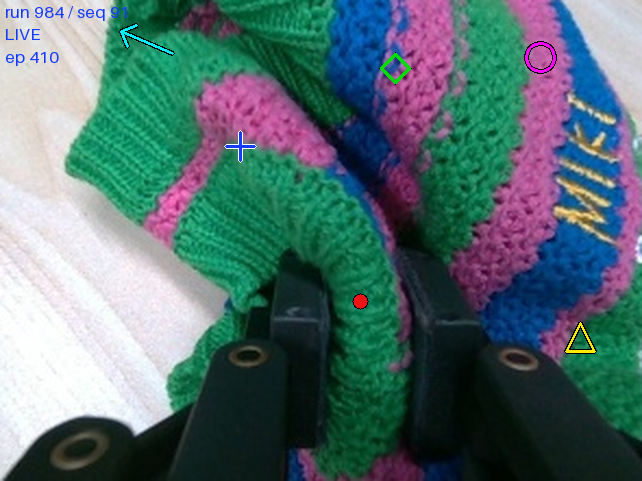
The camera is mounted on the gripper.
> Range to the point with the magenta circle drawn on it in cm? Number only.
8.0
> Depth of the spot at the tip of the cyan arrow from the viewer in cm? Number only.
9.6
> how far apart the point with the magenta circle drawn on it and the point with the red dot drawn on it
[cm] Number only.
5.1
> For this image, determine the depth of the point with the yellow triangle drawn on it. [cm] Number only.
8.5
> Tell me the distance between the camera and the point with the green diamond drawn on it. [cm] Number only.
7.4
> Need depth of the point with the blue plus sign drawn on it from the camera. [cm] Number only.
8.0
